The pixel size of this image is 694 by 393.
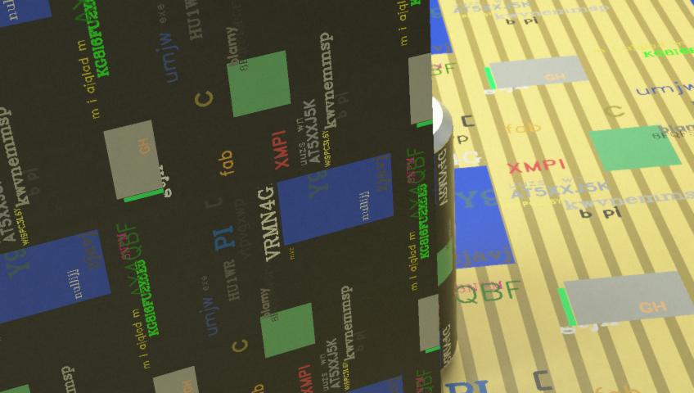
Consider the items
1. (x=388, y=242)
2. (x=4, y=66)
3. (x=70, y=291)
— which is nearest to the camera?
(x=4, y=66)

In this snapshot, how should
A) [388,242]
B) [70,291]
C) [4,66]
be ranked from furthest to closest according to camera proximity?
[388,242] > [70,291] > [4,66]

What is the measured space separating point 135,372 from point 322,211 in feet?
0.267

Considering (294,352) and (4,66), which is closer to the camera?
(4,66)

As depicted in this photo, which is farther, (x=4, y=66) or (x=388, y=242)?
(x=388, y=242)

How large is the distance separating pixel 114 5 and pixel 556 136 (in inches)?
16.19

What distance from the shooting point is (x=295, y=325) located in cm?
43.2

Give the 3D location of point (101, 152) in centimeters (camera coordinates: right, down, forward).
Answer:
(-7.2, -1.3, 37.1)

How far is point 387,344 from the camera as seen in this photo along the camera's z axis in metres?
0.452

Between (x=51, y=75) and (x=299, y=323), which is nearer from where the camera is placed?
(x=51, y=75)

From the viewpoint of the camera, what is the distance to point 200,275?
40.7 cm

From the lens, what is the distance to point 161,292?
15.95 inches

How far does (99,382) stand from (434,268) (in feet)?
0.393

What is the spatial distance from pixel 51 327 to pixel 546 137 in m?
0.387

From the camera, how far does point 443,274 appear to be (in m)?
0.530

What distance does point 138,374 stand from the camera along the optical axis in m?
0.419

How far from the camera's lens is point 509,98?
755 mm

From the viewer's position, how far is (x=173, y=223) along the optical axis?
0.393 meters

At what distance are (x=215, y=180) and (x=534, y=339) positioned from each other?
235mm

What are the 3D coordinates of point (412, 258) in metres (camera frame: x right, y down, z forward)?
(0.022, 0.021, 0.436)

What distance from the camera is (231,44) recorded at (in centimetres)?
36.8

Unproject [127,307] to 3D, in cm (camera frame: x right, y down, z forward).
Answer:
(-7.0, 3.5, 40.3)

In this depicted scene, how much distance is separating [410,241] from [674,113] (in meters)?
0.347
